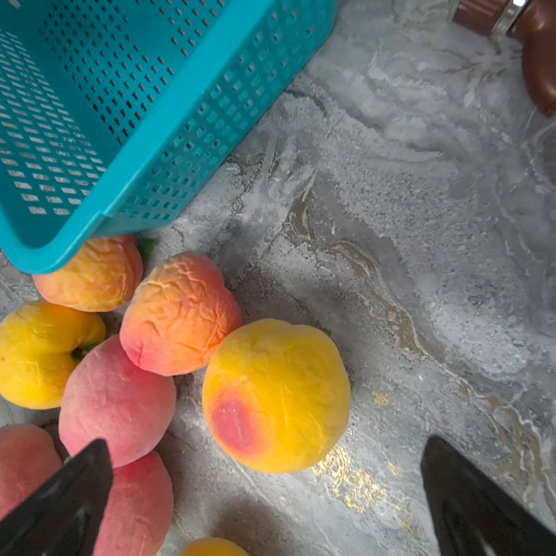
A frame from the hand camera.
(1) how far is the teal basket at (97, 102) away from the gripper tips
Tell me briefly.
Solution: roughly 32.3 cm
(2) how far is the brown tap fitting away from the gripper tips
Tell me briefly.
Solution: roughly 22.6 cm
